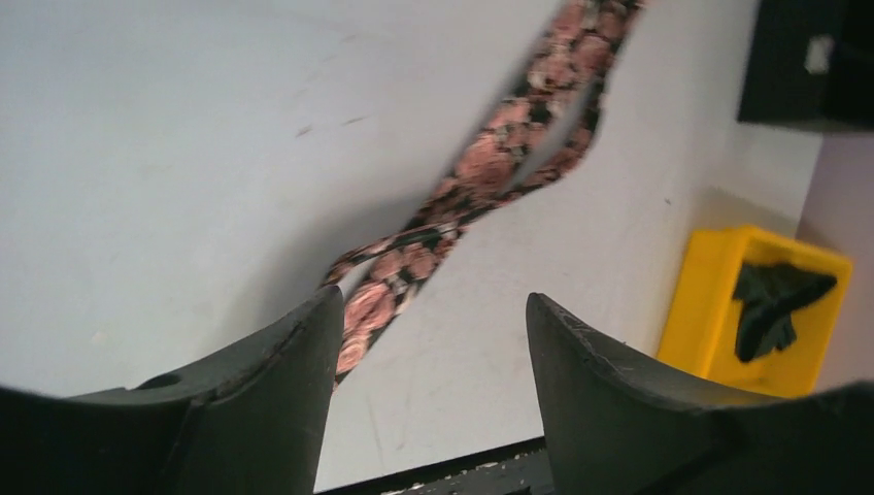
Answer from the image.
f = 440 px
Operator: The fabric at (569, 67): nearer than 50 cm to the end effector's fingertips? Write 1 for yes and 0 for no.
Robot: 1
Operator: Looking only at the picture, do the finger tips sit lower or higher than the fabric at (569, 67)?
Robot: lower
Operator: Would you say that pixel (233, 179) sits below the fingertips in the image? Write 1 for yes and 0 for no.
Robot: 0
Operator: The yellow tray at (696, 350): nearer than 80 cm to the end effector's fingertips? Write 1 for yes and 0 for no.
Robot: 1
